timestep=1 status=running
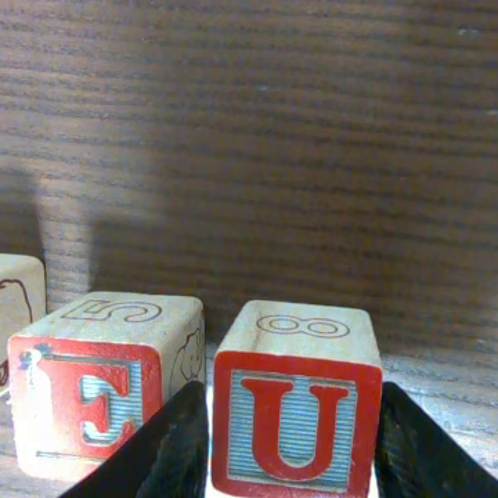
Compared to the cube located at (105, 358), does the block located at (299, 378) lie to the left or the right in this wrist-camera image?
right
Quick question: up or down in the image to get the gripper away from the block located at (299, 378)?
down
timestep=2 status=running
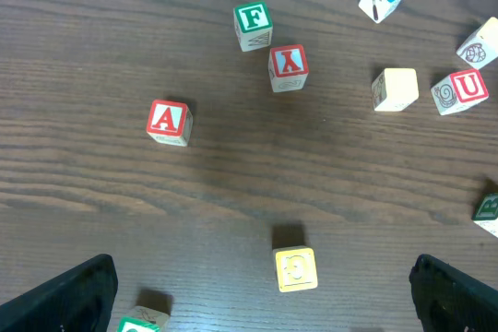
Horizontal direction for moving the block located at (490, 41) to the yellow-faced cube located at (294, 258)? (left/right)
left
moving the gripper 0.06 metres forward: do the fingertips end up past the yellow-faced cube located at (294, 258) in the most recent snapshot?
No
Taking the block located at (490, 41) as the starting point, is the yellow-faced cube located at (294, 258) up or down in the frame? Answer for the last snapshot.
down
